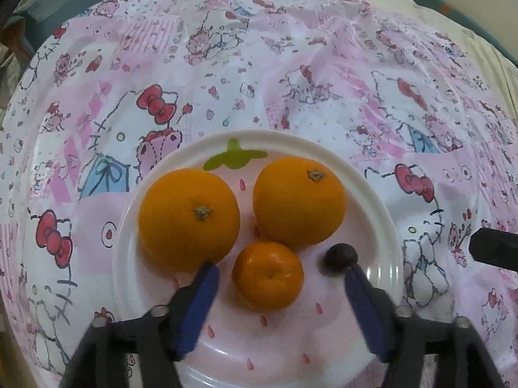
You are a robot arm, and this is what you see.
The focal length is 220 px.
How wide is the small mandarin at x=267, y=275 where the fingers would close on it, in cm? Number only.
4.1
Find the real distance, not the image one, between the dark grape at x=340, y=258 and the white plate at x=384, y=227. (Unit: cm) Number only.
4.4
